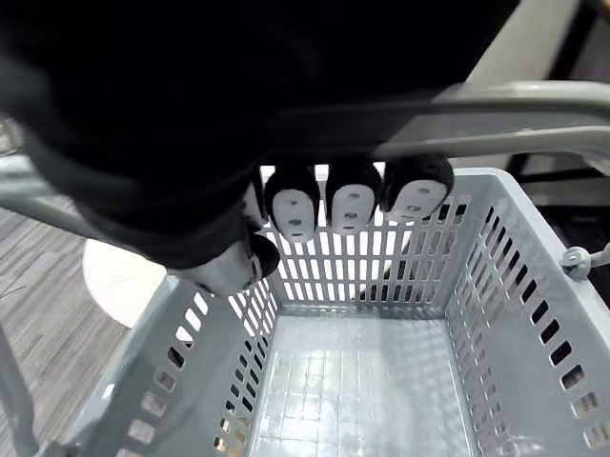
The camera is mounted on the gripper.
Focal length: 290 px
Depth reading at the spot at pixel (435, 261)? That's 31.1cm.
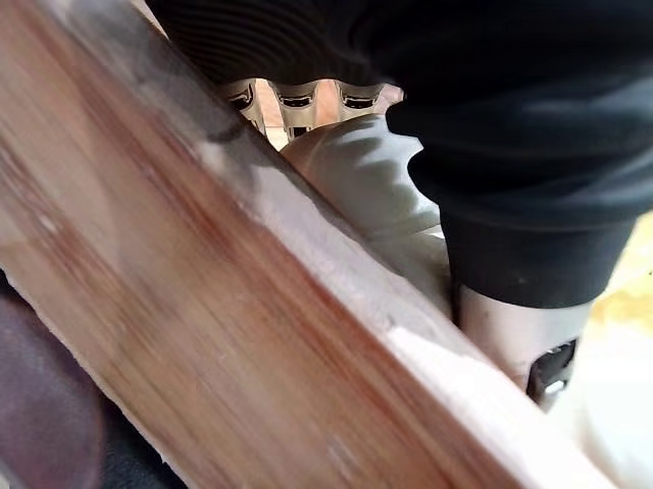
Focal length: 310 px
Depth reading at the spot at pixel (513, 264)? That's 6.5cm.
